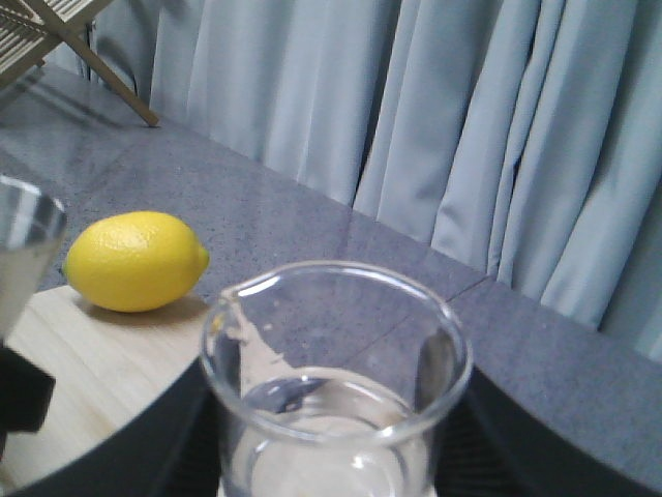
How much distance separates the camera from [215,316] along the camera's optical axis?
0.340 ft

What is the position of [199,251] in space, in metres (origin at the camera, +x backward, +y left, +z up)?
(-0.344, 0.092, -0.009)

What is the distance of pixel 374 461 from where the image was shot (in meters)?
0.080

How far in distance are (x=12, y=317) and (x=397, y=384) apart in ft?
0.389

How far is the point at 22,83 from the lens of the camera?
36.19 inches

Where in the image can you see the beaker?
[336,384]

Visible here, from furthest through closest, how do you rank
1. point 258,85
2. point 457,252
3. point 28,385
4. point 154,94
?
point 154,94 > point 258,85 > point 457,252 > point 28,385

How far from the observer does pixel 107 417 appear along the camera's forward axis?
26.2 cm

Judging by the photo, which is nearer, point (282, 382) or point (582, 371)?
point (282, 382)

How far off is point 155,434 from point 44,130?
755 millimetres

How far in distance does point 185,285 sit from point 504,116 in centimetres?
36.5

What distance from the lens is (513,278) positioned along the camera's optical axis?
0.565m

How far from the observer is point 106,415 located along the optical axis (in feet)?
0.865

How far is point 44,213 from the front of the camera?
0.149m

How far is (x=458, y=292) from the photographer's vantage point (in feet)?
1.714

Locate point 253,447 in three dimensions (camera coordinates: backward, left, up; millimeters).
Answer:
(-84, 13, -35)

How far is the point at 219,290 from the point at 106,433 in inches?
7.20

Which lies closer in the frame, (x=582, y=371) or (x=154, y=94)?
(x=582, y=371)
